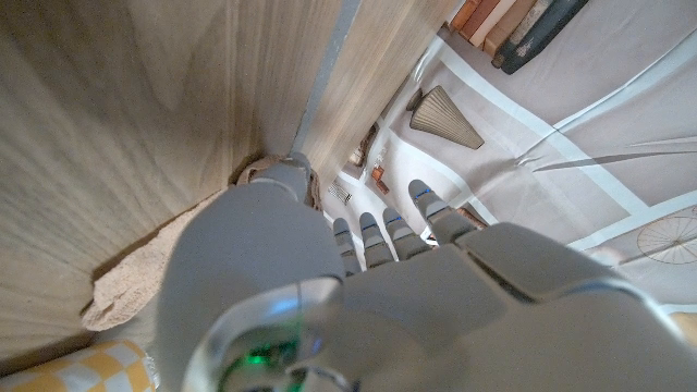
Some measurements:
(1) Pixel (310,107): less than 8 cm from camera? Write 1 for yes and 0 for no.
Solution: 0
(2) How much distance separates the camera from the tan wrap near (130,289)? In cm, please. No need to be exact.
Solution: 15
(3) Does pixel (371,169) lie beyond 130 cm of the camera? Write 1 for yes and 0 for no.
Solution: 0
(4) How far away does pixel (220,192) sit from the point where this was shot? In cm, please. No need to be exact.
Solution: 17
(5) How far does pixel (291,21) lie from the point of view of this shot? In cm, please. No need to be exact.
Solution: 11
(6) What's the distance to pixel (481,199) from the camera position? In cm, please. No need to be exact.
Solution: 44
